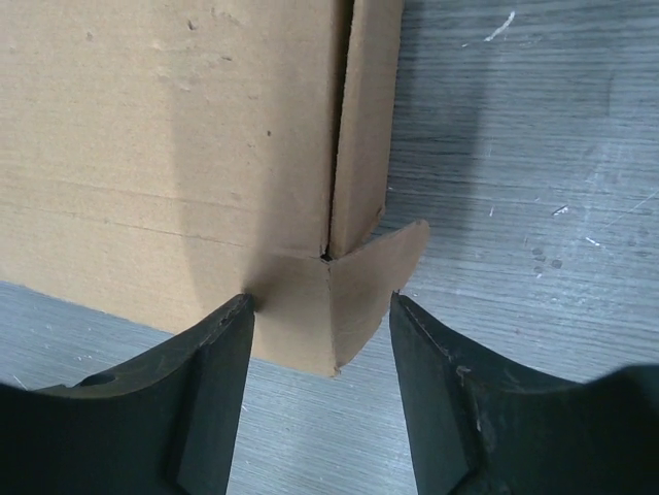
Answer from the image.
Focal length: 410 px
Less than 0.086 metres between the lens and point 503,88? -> no
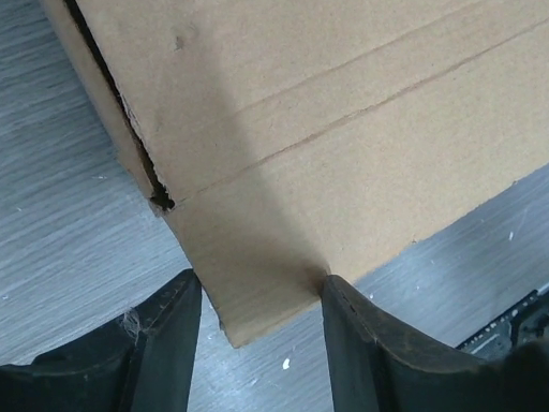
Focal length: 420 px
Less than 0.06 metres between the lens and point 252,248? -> no
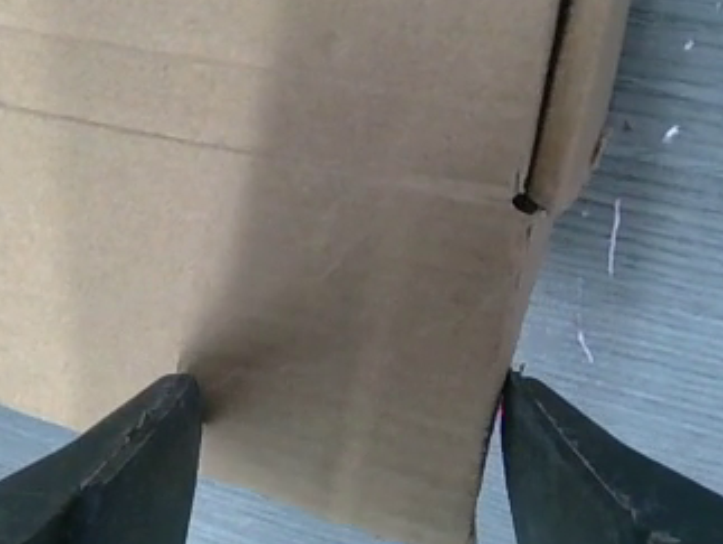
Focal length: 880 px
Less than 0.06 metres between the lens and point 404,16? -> no
